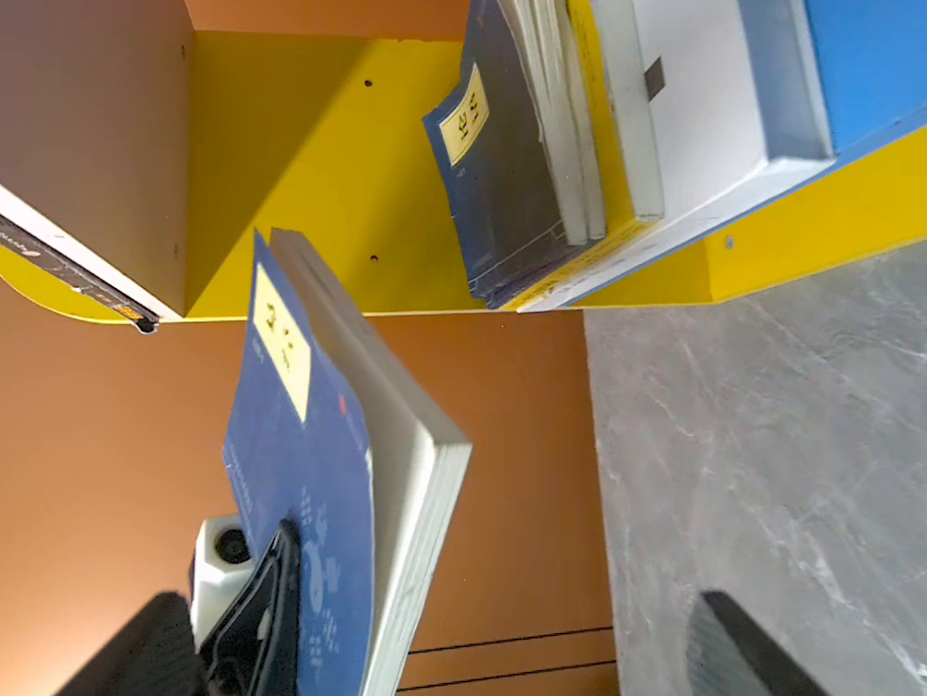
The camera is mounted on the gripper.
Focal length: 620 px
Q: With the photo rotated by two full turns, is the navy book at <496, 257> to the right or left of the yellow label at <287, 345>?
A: right
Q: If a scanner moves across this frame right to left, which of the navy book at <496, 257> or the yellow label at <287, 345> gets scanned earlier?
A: the navy book
